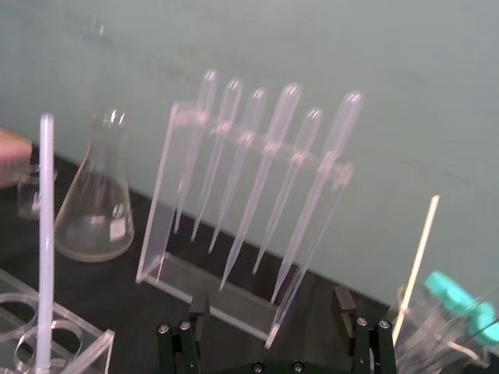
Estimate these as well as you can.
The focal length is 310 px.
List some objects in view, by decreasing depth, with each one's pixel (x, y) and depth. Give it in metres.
- clear acrylic pipette rack: [199, 149]; 0.728 m
- small glass beaker: [28, 179]; 0.344 m
- wooden stick: [433, 203]; 0.318 m
- glass erlenmeyer flask: [93, 223]; 0.314 m
- clear plastic pipette: [205, 100]; 0.262 m
- clear plastic cup: [431, 338]; 0.259 m
- clear plastic pipette: [233, 90]; 0.249 m
- clear plastic pipette: [254, 109]; 0.244 m
- clear plastic pipette: [306, 134]; 0.239 m
- clear plastic pipette: [348, 110]; 0.228 m
- clear plastic pipette: [289, 97]; 0.228 m
- translucent plastic rod: [350, 107]; 0.227 m
- translucent plastic rod: [46, 266]; 0.149 m

